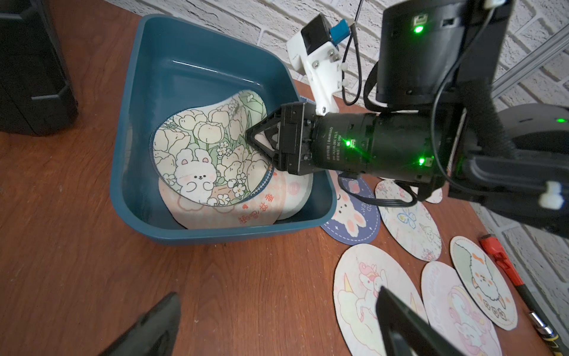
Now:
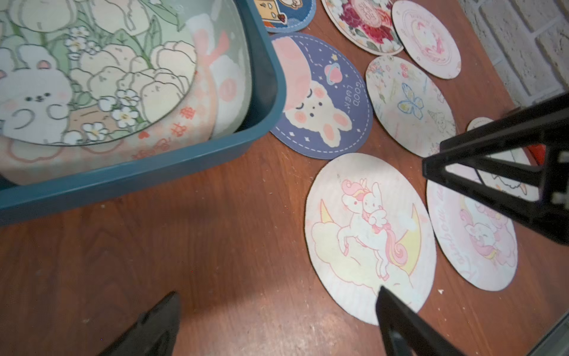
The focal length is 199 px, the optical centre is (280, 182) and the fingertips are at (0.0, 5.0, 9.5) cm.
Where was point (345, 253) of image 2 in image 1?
[361, 319]
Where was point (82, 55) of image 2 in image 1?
[223, 156]
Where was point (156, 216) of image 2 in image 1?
[243, 259]
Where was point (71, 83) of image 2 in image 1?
[216, 171]
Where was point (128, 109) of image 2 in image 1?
[240, 185]
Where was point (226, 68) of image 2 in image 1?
[294, 176]
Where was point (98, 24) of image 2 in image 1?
[232, 137]
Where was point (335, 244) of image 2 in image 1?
[354, 310]
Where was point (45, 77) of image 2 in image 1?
[205, 166]
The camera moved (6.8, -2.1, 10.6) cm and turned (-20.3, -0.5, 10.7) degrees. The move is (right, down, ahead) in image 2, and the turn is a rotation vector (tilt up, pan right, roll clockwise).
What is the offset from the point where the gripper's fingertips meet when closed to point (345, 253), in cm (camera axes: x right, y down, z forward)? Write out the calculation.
In image 1: (361, 319)
Lens distortion: small, but non-square pixels can throw off triangulation
Depth by eye ≈ 20.7 cm
Right of the camera ≈ 6.8 cm
Down from the camera ≈ 6.9 cm
Offset = (right, down, depth) − fingertips = (6.8, 6.9, 20.7) − (0.0, 5.0, 9.5) = (6.8, 1.9, 11.2) cm
Between the fingers? no
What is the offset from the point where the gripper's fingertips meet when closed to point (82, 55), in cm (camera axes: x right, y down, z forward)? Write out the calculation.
In image 1: (223, 156)
Lens distortion: small
Without the rotation = (223, 156) rotated by (20.3, 0.5, -10.7) degrees = (208, 91)
Parallax in x = 208 − 82 = 126 px
Pixels from centre = 208 − 280 = -72 px
Depth = (focal length × move right − pixels from centre × move ahead) / parallax = (199 × 6.8 − (-72) × 10.6) / 126 = (1353.2 − (-763.2)) / 126 = 2116.4 / 126 = 16.8 cm
Right of the camera ≈ -16.7 cm
Down from the camera ≈ -10.1 cm
Offset = (right, down, depth) − fingertips = (-16.7, -10.1, 16.8) − (0.0, 5.0, 9.5) = (-16.7, -15.1, 7.3) cm
Between the fingers? no
